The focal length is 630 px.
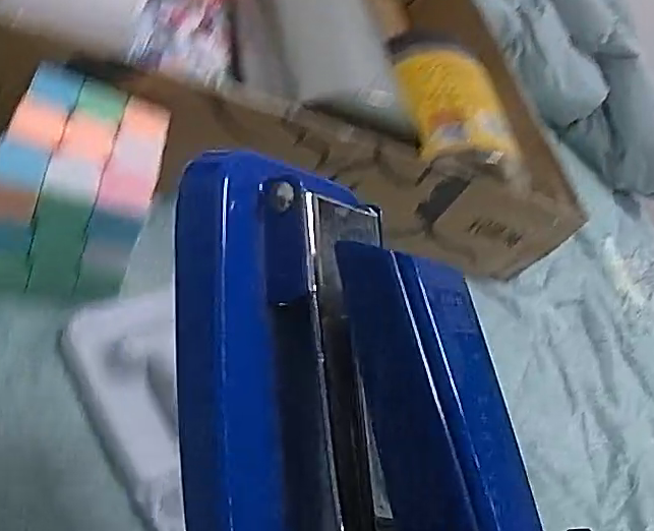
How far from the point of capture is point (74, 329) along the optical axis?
0.740ft

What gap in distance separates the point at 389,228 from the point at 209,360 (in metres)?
0.278

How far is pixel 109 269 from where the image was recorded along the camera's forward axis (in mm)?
240

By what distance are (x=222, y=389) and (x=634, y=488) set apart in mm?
410

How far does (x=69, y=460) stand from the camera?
205 mm

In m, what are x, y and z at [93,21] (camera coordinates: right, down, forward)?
(-0.097, -0.103, 0.234)

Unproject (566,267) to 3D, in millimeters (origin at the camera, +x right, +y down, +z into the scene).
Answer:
(211, -3, 529)

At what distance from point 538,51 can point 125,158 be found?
602mm

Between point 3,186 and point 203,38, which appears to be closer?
point 3,186

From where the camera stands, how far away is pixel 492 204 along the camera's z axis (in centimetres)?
37.6

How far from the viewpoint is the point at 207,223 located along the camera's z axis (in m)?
0.115

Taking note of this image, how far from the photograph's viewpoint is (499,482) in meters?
0.094

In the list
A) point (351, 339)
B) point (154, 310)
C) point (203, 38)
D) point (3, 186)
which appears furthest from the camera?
point (203, 38)

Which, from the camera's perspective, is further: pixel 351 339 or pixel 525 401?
pixel 525 401

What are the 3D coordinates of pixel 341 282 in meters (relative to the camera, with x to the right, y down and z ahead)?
(0.003, 0.003, 0.117)

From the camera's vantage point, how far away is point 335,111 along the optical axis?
0.994ft

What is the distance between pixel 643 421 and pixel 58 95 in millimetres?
482

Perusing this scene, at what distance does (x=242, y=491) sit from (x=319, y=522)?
14 mm

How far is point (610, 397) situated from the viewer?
0.451 meters

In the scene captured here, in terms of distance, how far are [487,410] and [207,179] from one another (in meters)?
0.067

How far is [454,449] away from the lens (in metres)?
0.095

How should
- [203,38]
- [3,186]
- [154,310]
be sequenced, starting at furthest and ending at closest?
[203,38] → [154,310] → [3,186]

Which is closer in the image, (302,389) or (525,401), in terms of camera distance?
(302,389)
